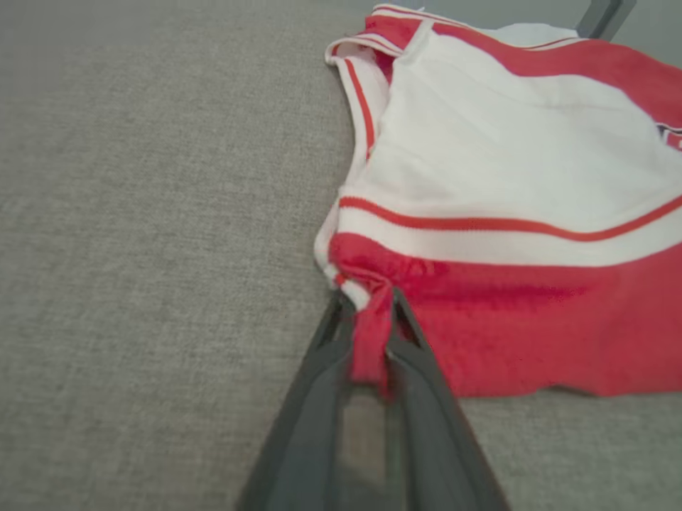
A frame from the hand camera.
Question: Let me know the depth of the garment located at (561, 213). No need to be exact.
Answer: 11 cm.

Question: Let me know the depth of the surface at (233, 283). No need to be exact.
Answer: 10 cm.

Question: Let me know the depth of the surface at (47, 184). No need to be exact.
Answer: 12 cm.

